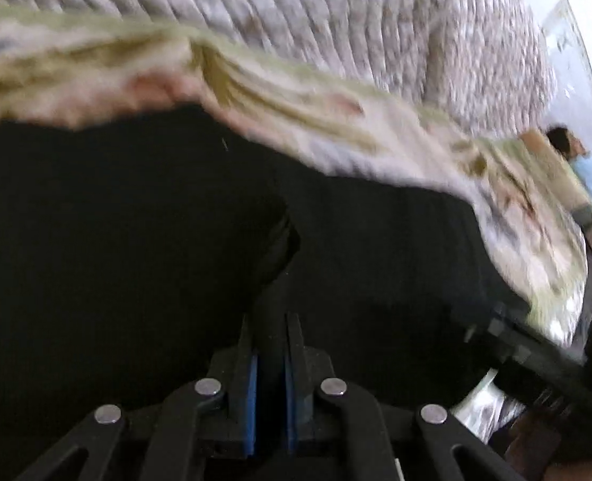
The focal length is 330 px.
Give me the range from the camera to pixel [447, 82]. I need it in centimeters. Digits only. 60.0
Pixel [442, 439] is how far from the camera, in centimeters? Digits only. 5.7
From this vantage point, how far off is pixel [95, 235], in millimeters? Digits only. 125
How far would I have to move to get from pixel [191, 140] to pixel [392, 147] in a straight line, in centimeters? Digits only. 29.9
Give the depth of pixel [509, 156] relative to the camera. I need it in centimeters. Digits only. 77.9
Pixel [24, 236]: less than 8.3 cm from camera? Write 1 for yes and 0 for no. 0
